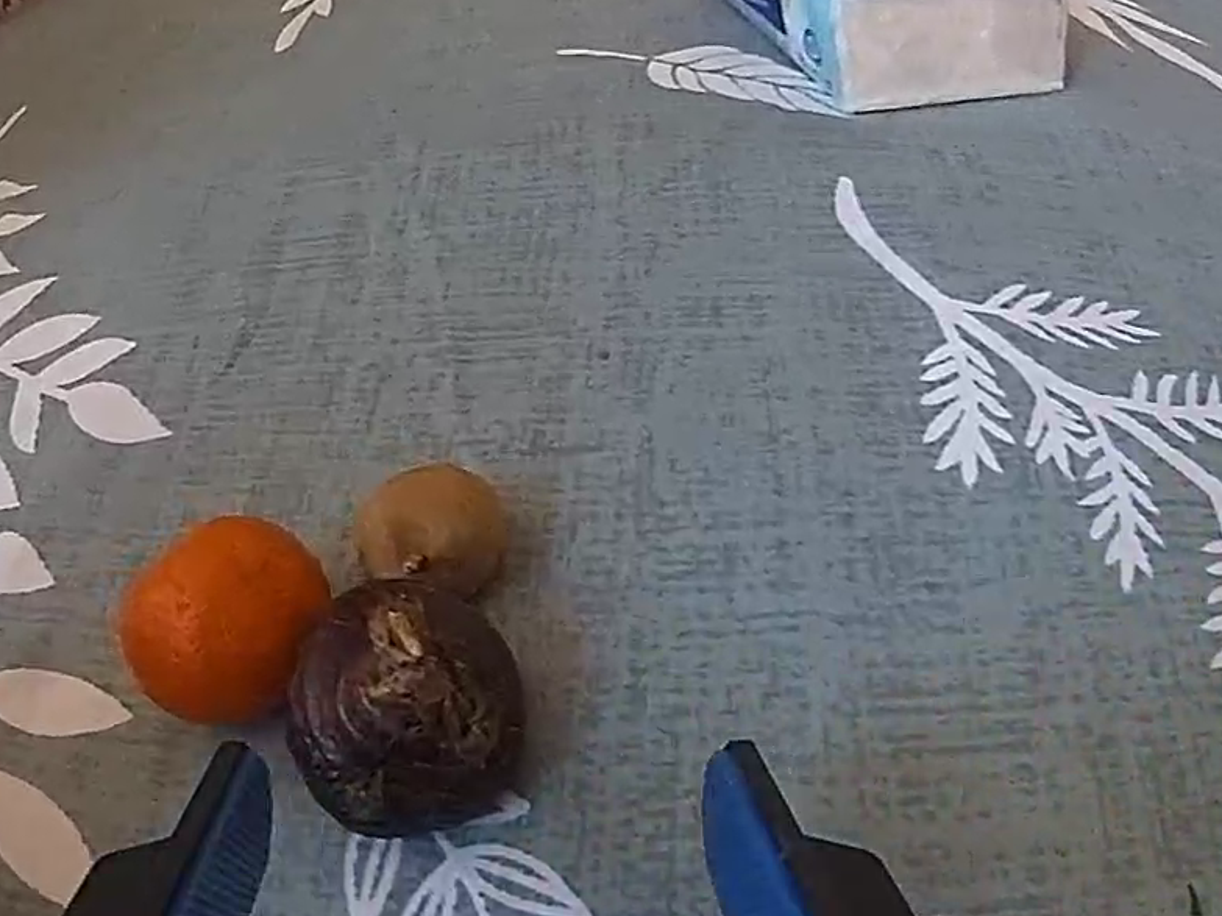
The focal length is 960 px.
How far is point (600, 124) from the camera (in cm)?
27.8
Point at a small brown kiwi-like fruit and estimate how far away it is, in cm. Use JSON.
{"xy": [431, 525], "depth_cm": 17.2}
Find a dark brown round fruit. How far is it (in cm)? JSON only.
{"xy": [406, 695], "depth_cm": 14.3}
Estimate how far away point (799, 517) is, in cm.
18.2
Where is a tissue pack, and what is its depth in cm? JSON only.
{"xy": [891, 25], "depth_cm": 24.2}
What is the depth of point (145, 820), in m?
0.167
